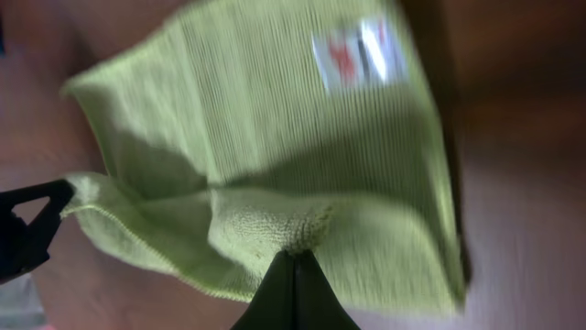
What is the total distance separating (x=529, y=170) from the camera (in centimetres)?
9.6

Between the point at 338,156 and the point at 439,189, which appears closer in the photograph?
the point at 439,189

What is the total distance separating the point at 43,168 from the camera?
44.1 cm

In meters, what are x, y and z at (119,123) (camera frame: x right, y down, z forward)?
(-0.144, -0.034, 0.249)

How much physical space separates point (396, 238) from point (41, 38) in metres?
0.406

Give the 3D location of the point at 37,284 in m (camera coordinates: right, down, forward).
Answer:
(-0.636, 0.303, 0.739)

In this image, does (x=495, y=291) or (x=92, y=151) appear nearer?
(x=495, y=291)

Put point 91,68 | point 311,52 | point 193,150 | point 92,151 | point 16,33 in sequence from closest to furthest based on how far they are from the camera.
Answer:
point 311,52 < point 193,150 < point 91,68 < point 92,151 < point 16,33

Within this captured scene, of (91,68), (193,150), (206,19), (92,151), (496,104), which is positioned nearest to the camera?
(496,104)

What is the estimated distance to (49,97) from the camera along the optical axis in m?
0.350

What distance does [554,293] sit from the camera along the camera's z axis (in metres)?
0.101

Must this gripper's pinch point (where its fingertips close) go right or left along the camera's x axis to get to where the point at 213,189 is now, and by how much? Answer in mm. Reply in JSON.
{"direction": "left", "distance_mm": 49}

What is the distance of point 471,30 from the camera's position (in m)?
0.096

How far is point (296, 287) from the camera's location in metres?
0.072

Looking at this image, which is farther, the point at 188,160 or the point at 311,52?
the point at 188,160

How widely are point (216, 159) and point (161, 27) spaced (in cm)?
9.5

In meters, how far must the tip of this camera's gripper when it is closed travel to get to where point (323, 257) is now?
0.054

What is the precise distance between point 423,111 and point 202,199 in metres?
0.146

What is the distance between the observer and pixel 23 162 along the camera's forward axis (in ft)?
1.660

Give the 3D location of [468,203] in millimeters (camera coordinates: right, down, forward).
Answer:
(66, 15, 110)

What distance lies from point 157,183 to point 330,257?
15.5cm

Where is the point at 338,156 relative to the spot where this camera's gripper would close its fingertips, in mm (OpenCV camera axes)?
(22, -38, 41)

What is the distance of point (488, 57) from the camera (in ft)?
0.313

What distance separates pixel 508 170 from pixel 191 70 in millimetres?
168

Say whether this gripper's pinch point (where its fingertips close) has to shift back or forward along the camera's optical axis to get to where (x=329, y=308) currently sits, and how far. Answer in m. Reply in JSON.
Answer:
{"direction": "back", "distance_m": 0.035}

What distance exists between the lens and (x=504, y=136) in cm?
9.8
